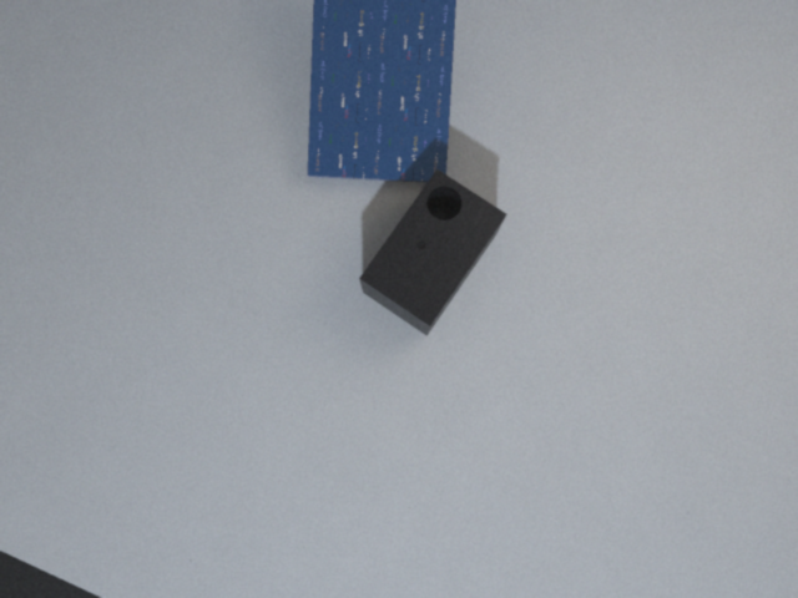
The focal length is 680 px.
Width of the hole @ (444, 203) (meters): 0.032 meters
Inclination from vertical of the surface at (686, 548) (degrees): 90°
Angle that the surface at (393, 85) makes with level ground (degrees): 16°
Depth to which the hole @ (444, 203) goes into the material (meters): 0.053 meters
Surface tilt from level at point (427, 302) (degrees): 0°
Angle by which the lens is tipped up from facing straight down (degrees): 10°
